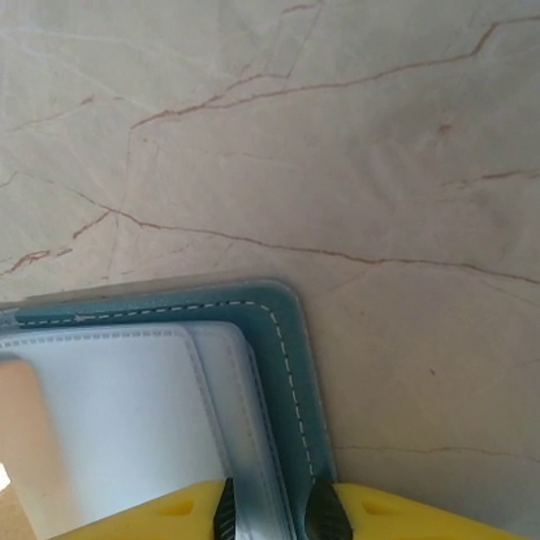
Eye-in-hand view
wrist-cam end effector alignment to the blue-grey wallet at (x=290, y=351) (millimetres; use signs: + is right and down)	(2, -30)
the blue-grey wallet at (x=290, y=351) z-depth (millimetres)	84
